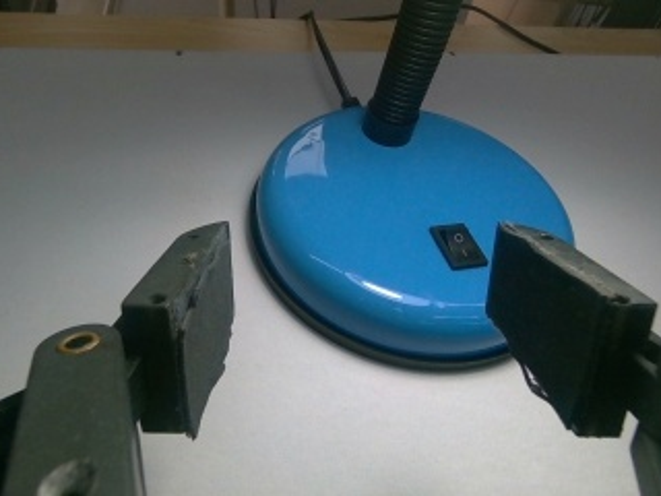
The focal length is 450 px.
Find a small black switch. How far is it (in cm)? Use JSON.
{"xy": [455, 246], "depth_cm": 17.3}
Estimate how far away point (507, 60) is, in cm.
34.9
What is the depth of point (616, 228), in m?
0.24
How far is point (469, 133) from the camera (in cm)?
23.0
